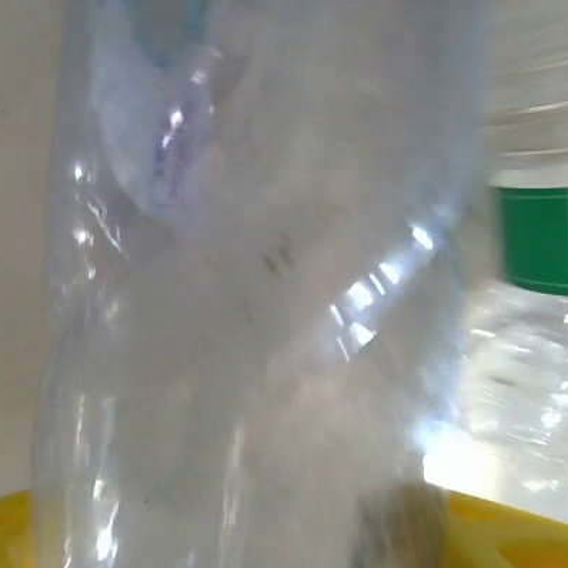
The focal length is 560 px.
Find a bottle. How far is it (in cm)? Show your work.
Location: (247, 398)
Edge pixels: (53, 292), (459, 318)
Span in pixels = √((459 − 53)² + (318 − 292)²) = 407 px
True span ≈ 9.3 cm
Depth = focal length × true span ÷ span in pixels = 560 × 9.3 ÷ 407 = 12.8 cm
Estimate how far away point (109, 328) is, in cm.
11.4
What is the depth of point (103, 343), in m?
0.115
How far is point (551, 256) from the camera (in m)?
0.135
